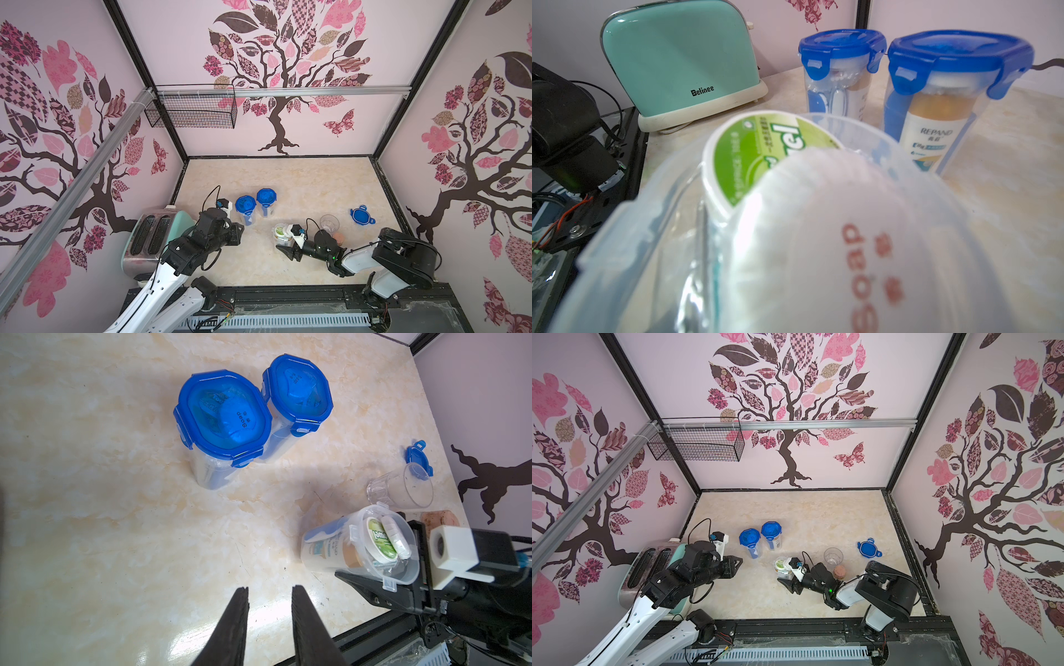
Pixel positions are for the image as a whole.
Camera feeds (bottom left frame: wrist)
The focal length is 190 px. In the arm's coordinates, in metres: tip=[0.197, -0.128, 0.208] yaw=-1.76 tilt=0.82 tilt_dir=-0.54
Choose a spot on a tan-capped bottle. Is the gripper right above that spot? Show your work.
Tan-capped bottle: at (350, 554)
Spot straight below the gripper: (221, 568)
Error right in the image ≈ 0.129 m
Error up in the image ≈ 0.020 m
Image right, in the arm's axes = (cos(yaw), sin(yaw)) = (cos(-1.76), sin(-1.76)) = (-0.188, -0.982)
Image up, in the arm's axes = (-sin(yaw), cos(yaw)) = (0.982, -0.188)
Move = error right * image right + error up * image up = 0.129 * (-0.188, -0.982) + 0.020 * (0.982, -0.188) = (-0.005, -0.130) m
Goal = tip + move = (0.197, -0.128) + (-0.005, -0.130) = (0.192, -0.258) m
Length of the move = sqrt((-0.005)^2 + (-0.130)^2) = 0.130 m
Lined up (within 0.02 m)? 0.130 >= 0.02, so no
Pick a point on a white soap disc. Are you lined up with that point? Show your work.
White soap disc: at (392, 538)
Spot straight below the gripper: (221, 568)
Error right in the image ≈ 0.160 m
Error up in the image ≈ 0.034 m
Image right, in the arm's axes = (cos(yaw), sin(yaw)) = (cos(-1.76), sin(-1.76)) = (-0.188, -0.982)
Image up, in the arm's axes = (-sin(yaw), cos(yaw)) = (0.982, -0.188)
Move = error right * image right + error up * image up = 0.160 * (-0.188, -0.982) + 0.034 * (0.982, -0.188) = (0.003, -0.164) m
Goal = tip + move = (0.197, -0.128) + (0.003, -0.164) = (0.200, -0.292) m
Length of the move = sqrt(0.003^2 + (-0.164)^2) = 0.164 m
Lined up (within 0.02 m)? 0.164 >= 0.02, so no
